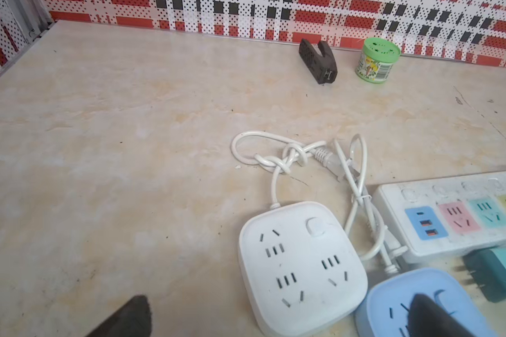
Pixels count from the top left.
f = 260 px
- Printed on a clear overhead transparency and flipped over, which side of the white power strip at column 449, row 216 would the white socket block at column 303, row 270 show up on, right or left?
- right
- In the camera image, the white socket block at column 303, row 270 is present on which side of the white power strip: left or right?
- left
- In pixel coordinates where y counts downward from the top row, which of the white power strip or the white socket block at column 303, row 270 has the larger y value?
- the white socket block
